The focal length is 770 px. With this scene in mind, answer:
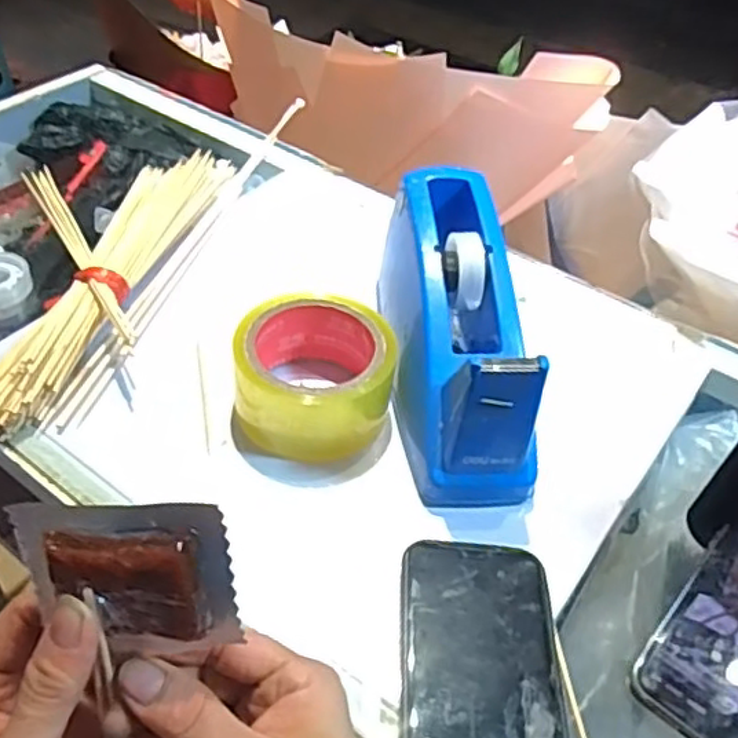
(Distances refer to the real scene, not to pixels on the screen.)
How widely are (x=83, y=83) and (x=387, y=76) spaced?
0.333 meters

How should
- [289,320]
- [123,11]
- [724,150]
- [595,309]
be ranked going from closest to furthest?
[289,320], [595,309], [724,150], [123,11]

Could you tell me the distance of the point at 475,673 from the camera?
1.237ft

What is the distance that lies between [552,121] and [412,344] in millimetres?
575

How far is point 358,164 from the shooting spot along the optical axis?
3.140 ft

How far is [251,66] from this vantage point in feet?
3.137

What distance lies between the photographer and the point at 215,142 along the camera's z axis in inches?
29.13

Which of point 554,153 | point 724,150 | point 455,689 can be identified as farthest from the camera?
point 554,153

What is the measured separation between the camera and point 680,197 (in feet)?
2.704

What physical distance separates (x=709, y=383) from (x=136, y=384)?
15.81 inches

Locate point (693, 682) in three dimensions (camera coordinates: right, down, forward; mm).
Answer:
(156, 152, 385)

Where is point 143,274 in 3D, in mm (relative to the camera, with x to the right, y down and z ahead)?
(-169, -71, 566)

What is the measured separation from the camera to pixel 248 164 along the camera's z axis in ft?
2.332

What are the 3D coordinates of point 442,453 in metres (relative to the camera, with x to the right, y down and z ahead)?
(0.042, 0.049, 0.447)

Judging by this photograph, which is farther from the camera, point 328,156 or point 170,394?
point 328,156

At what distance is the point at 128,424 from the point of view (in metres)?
0.493

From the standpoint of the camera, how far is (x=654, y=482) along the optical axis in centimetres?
52.8

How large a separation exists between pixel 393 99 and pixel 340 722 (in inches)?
29.64

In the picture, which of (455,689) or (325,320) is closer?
(455,689)

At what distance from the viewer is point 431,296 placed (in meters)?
0.476

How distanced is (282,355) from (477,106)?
0.493 metres

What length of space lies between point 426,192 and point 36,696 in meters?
0.389

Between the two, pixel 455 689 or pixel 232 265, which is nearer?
pixel 455 689
